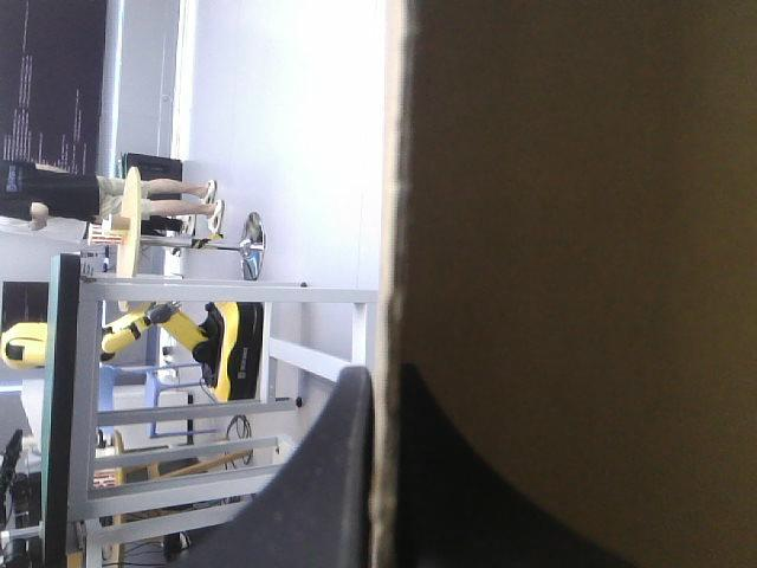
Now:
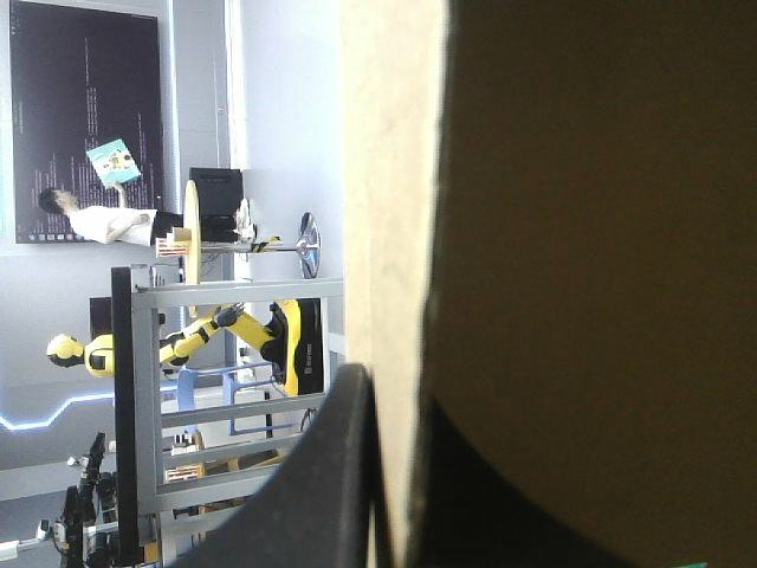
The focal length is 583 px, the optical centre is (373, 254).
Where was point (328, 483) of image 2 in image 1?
on the gripper
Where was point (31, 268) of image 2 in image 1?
out of view
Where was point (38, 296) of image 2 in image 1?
out of view
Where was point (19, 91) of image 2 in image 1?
out of view
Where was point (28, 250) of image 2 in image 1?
out of view
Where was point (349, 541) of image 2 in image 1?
on the gripper
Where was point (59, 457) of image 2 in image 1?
out of view
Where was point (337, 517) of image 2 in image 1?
on the gripper
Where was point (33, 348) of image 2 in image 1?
out of view
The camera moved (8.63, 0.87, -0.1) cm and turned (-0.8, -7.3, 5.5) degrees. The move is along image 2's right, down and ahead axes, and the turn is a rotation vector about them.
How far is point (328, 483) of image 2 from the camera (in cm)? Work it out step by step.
In image 1: it moves with the camera, so can't triangulate
Estimated depth ≈ 7.5 cm
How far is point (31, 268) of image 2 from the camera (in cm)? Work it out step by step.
In image 1: out of view, so can't triangulate
Estimated depth ≈ 378.5 cm
